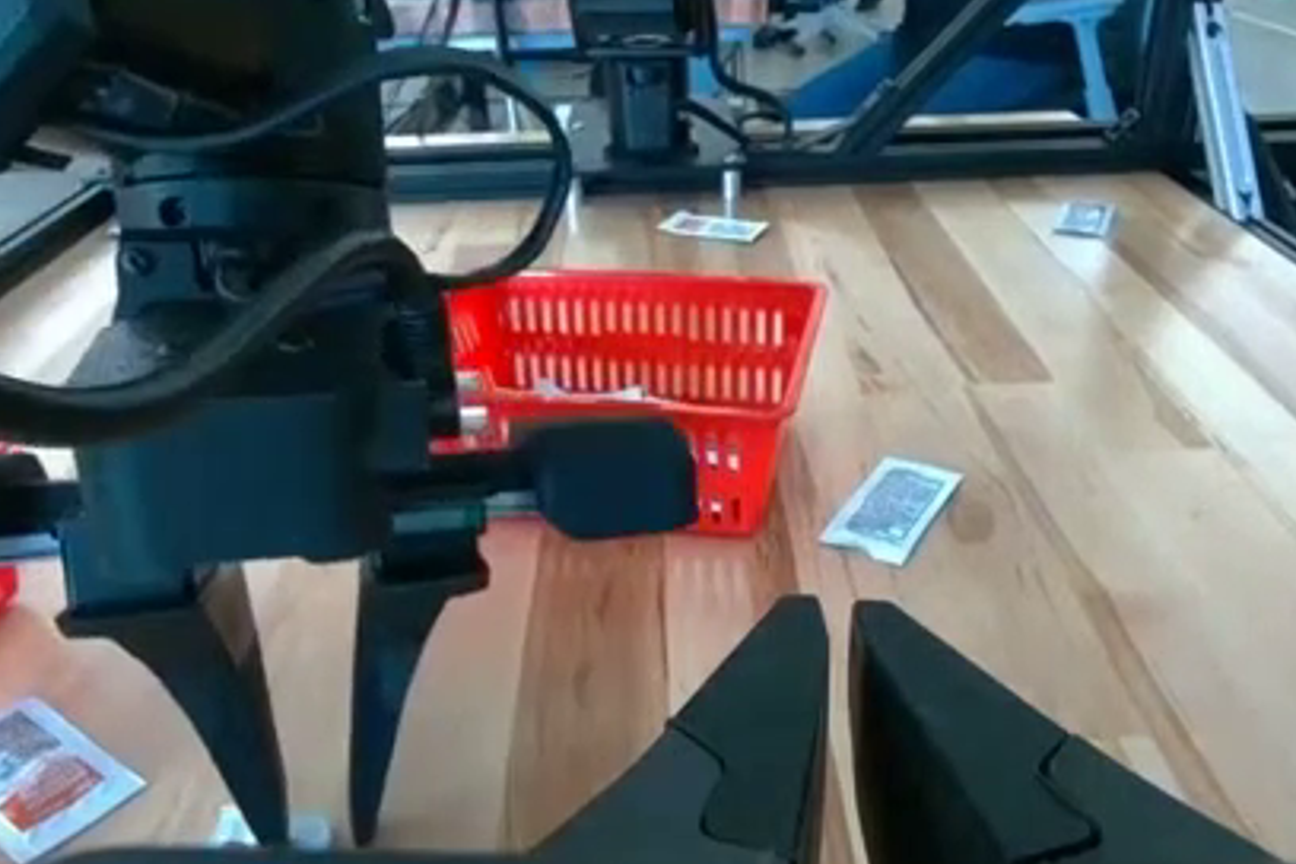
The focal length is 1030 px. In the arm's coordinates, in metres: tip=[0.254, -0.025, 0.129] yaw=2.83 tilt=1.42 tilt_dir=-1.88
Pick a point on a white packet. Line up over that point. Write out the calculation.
White packet: pixel (33, 783)
Spot straight below the gripper: below the image
Offset right in the image ≈ -0.209 m
Offset up in the image ≈ 0.114 m
Image right, in the arm's axes = (cos(yaw), sin(yaw)) = (cos(2.83), sin(2.83)) = (-0.952, 0.307)
Image up, in the arm's axes = (-sin(yaw), cos(yaw)) = (-0.307, -0.952)
Move = offset right × image right + offset up × image up = -0.209 × (-0.952, 0.307) + 0.114 × (-0.307, -0.952) = (0.164, -0.173) m
New position = tip + move = (0.254, -0.025) + (0.164, -0.173) = (0.418, -0.198) m
Length of the move = √(0.164² + (-0.173)²) = 0.238 m
Lined up before moving (within 0.02 m)? 0.238 ≥ 0.02, so no
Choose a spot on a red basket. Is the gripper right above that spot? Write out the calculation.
Red basket: pixel (690, 338)
Spot straight below the gripper: below the image
Offset right in the image ≈ -0.040 m
Offset up in the image ≈ 0.314 m
Image right, in the arm's axes = (cos(yaw), sin(yaw)) = (cos(2.83), sin(2.83)) = (-0.952, 0.307)
Image up, in the arm's axes = (-sin(yaw), cos(yaw)) = (-0.307, -0.952)
Move = offset right × image right + offset up × image up = -0.040 × (-0.952, 0.307) + 0.314 × (-0.307, -0.952) = (-0.058, -0.311) m
New position = tip + move = (0.254, -0.025) + (-0.058, -0.311) = (0.196, -0.336) m
Length of the move = √((-0.058)² + (-0.311)²) = 0.316 m
Lined up (within 0.02 m)? 0.316 ≥ 0.02, so no
